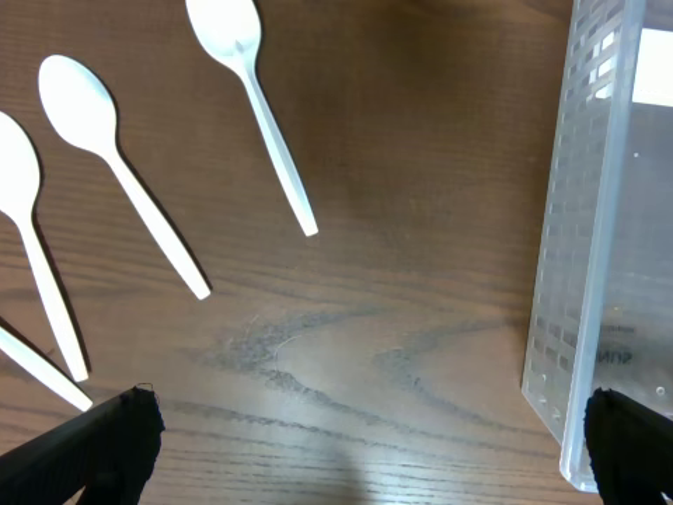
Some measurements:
<question>Is the white label at x=665, y=46 to the gripper's left or to its right?</question>
<answer>right</answer>
<question>What is the projected distance from the fingertips to the white label at x=665, y=46 along the approach direction in cm? Just the number.</question>
<answer>23.4</answer>
<question>right of the claw: the white spoon at x=4, y=160? Write 1 for yes and 0 for no.</question>
<answer>0</answer>
<question>how far forward must the claw go to be level with the white spoon at x=4, y=160
Use cm. Just the number.</question>
<answer>19.3</answer>
